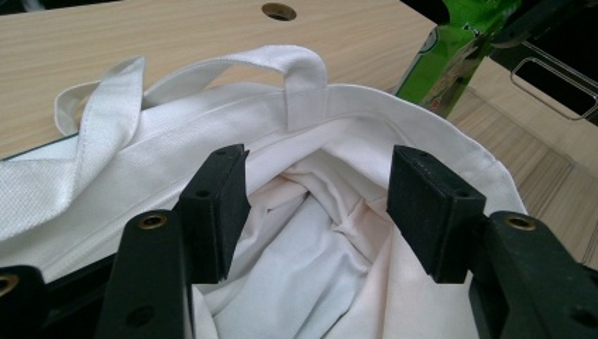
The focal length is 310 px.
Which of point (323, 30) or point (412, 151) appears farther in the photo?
point (323, 30)

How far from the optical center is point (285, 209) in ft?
0.713

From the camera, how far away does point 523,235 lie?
0.069 meters

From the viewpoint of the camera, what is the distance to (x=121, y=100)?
15.7cm

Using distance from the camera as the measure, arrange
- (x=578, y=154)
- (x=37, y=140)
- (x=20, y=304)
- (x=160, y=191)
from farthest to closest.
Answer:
(x=578, y=154) → (x=37, y=140) → (x=160, y=191) → (x=20, y=304)

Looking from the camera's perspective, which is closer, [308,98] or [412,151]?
[412,151]

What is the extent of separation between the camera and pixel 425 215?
0.295 feet

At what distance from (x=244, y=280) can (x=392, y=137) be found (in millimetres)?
125

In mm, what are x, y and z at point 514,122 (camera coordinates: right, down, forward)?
(270, -60, 382)

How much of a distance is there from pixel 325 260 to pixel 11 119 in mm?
258

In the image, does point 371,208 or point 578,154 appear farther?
point 578,154

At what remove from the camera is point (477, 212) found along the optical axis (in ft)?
0.260

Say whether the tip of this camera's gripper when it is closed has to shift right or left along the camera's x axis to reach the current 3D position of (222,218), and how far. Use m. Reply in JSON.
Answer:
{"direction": "left", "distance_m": 0.030}

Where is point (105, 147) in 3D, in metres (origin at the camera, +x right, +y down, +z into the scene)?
(-0.082, -0.009, 0.128)

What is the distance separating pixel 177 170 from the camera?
0.154 m

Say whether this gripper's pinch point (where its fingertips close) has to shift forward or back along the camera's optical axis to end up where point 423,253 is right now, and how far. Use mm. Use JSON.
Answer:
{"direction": "back", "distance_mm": 21}

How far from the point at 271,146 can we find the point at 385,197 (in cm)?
8.4

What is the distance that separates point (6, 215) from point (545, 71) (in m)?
0.465

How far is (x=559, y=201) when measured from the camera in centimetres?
31.2

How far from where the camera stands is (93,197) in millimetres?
128

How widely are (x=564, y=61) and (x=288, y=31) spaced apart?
0.314 m

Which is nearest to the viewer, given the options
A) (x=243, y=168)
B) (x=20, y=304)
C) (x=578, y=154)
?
(x=20, y=304)

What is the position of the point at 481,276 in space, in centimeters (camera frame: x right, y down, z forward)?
(4.6, 2.7, 7.6)

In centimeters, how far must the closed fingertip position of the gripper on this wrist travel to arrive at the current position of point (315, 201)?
11.8

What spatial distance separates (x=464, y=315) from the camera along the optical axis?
0.166 metres

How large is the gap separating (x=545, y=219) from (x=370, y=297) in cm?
22.2

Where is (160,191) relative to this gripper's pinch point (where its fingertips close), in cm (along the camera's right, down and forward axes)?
(-7.9, 0.9, 4.0)
